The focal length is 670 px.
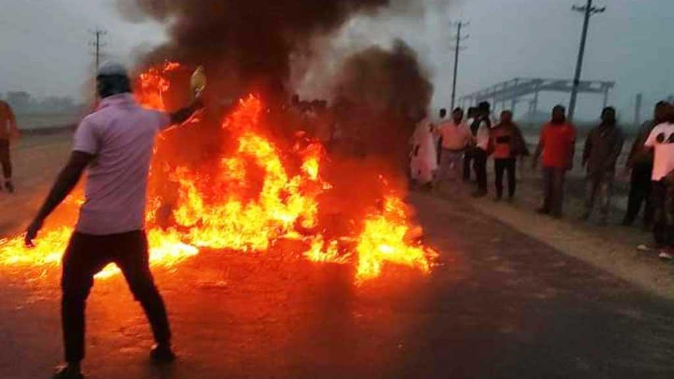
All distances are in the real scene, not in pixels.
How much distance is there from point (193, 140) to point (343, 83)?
119 inches

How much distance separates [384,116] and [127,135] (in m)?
9.69

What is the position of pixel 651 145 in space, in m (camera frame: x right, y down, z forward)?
(4.13, -0.58, 8.73)

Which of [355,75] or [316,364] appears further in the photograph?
[355,75]

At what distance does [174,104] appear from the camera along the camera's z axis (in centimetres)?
904

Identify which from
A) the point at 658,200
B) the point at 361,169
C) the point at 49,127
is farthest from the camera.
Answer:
the point at 49,127

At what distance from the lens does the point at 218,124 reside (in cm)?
911

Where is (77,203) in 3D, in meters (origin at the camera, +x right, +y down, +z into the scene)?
(-3.88, 0.21, 9.98)

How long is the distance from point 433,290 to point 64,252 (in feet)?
10.8

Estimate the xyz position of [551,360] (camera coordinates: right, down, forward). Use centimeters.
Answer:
(142, 113, 439)

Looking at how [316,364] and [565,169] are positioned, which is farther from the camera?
[565,169]

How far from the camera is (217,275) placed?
20.2 ft

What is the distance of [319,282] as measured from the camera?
19.9ft

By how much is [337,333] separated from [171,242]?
312cm

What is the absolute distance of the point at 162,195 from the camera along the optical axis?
348 inches

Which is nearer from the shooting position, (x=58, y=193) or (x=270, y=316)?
(x=58, y=193)

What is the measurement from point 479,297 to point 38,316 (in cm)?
355

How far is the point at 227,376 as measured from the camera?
3.89 meters

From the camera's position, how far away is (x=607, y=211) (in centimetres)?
1057

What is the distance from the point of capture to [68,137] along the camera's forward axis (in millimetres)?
38062

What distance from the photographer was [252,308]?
17.1 ft

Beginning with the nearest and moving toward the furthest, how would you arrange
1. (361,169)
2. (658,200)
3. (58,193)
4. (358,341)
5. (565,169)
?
1. (58,193)
2. (358,341)
3. (658,200)
4. (565,169)
5. (361,169)

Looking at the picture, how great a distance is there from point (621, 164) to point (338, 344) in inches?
653
